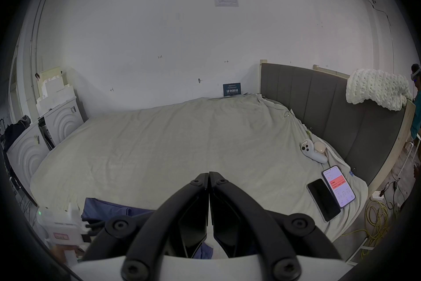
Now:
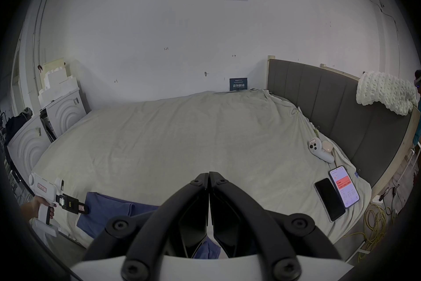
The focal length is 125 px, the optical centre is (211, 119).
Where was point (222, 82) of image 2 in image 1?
[215, 88]
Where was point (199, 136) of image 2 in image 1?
[193, 142]
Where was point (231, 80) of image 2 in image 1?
[224, 85]
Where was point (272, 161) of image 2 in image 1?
[263, 164]
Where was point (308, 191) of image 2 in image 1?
[301, 193]
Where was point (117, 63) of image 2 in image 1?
[112, 71]
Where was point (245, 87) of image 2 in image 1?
[239, 92]
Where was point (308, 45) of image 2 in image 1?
[300, 47]
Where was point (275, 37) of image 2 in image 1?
[267, 41]
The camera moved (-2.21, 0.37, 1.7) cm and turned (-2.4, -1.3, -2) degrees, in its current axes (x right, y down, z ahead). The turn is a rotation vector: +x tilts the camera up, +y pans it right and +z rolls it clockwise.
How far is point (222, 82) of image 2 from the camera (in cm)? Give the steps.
In image 1: (215, 88)
Lens distortion: small
Without the rotation = (215, 88) rotated by (2.4, 1.3, 2) degrees = (219, 83)
Shift in x = 219 - 222 = -3 px, too small to triangulate
Estimated depth ≈ 116.5 cm
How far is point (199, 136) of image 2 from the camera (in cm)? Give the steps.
In image 1: (193, 142)
Lens distortion: small
Without the rotation = (193, 142) rotated by (2.4, 1.3, 2) degrees = (195, 136)
Shift in x = 195 - 199 = -4 px, too small to triangulate
Estimated depth ≈ 56.1 cm
